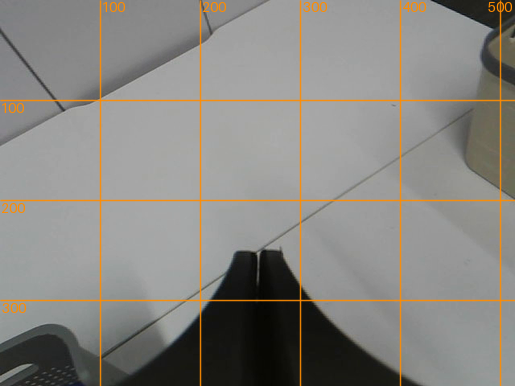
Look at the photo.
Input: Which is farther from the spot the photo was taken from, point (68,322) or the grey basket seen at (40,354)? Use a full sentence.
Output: Of the pair point (68,322) and the grey basket seen at (40,354), the one farther out is point (68,322).
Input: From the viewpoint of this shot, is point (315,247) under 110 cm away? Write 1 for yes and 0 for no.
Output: 1
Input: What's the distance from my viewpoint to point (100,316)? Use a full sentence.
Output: Point (100,316) appears at a camera distance of 60.6 cm.
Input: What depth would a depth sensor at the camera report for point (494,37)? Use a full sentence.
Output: As far as I can tell, point (494,37) is 47.8 cm from the camera.
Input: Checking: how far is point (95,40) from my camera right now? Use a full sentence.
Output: The distance from the camera to point (95,40) comes out to 87.5 cm.
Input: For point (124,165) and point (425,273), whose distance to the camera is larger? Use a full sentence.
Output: Seen from the camera, of point (124,165) and point (425,273) the further one is point (124,165).
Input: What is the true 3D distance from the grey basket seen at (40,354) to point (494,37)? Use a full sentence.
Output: The grey basket seen at (40,354) and point (494,37) sit about 62.2 cm from each other.
